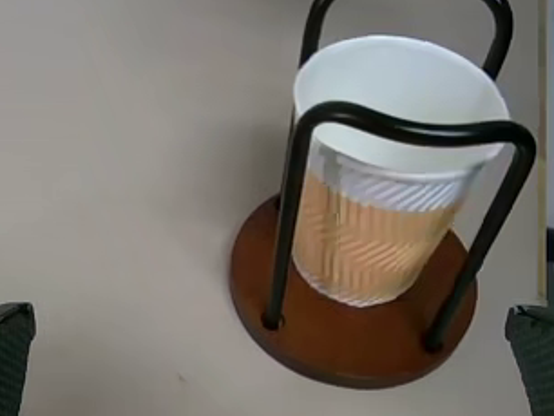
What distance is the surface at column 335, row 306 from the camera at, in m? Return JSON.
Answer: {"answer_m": 0.299}
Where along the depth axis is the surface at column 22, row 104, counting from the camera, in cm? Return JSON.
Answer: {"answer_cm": 37.5}
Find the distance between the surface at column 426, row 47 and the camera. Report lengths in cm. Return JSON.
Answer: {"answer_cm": 26.2}
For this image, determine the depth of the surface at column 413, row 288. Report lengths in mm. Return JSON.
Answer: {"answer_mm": 310}
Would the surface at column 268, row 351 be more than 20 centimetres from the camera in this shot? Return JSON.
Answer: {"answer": true}
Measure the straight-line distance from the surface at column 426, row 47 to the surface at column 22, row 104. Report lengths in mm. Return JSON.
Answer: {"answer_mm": 218}
